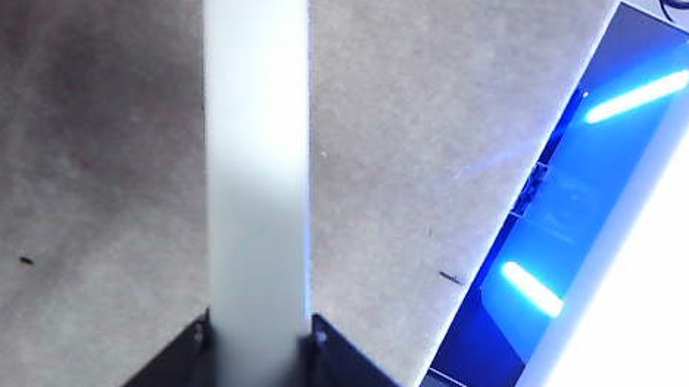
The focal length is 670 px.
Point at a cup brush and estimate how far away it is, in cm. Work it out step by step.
Location: (256, 143)
Endpoints: (206, 201), (308, 201)
Apparent size = 308 - 206 = 102 px
True size ≈ 1.7 cm
Distance from the camera = focal length * true size / apparent size = 670 * 1.7 / 102 = 11.2 cm
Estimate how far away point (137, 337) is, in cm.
24.9
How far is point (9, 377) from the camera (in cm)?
25.3
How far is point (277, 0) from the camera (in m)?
0.105
